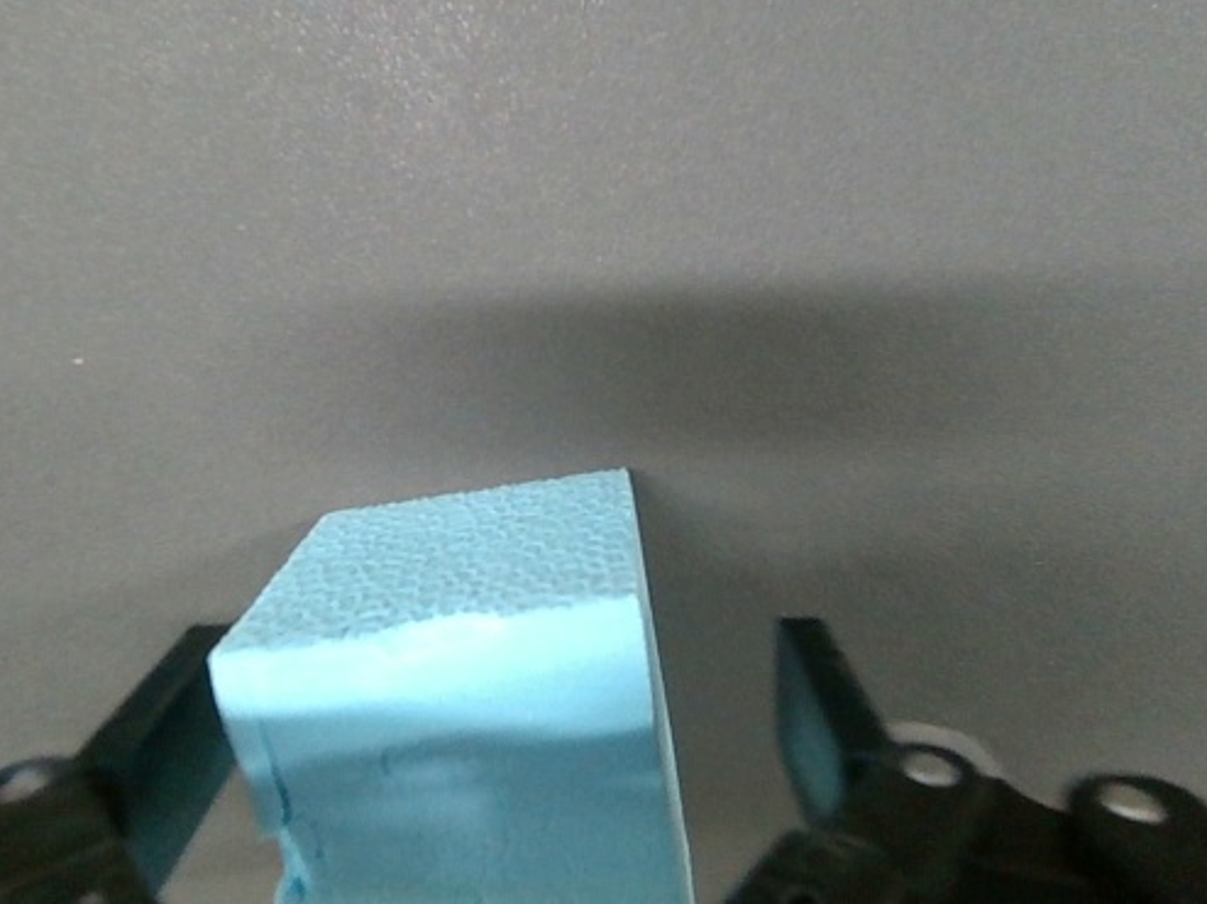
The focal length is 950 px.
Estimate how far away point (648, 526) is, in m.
0.173
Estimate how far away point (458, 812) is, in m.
0.119
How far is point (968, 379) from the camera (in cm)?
16.9
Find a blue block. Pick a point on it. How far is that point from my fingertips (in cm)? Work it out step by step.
Where the fingertips would meet: at (512, 686), depth ≈ 16.4 cm
Blue block: at (436, 685), depth ≈ 11.7 cm
Forward = object depth − fingertip depth = 11.7 − 16.4 = -4.7 cm
Right of the fingertips ≈ -0.6 cm
Down from the fingertips ≈ -1.8 cm
Distance = √(forward² + right² + down²) = √((-4.7)² + (-0.6)² + (-1.8)²) = 5.1 cm
